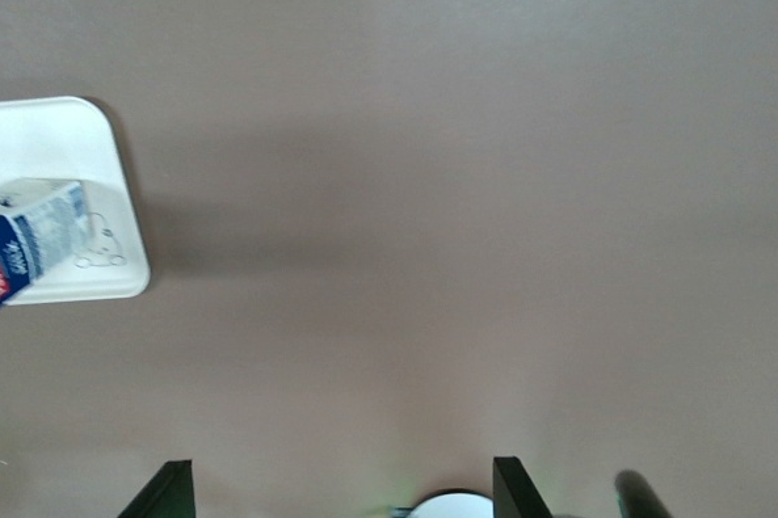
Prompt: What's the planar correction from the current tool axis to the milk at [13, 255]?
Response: left by 30.2 cm, then up by 5.1 cm

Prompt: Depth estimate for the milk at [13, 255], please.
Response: 43.6 cm

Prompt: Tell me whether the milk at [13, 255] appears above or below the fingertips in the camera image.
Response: above

